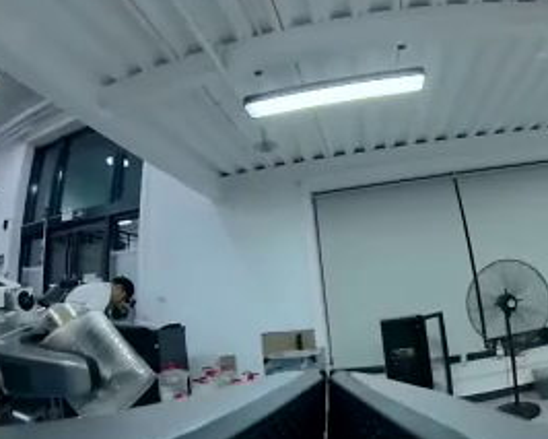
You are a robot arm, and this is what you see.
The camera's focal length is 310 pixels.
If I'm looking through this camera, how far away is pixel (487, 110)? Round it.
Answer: 264 cm
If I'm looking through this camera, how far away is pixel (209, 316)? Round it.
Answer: 391 cm
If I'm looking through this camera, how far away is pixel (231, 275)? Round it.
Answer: 394 cm
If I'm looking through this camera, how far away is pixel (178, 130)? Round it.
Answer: 296 cm
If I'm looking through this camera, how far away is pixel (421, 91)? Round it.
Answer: 244 cm
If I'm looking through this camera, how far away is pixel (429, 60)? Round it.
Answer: 206 cm
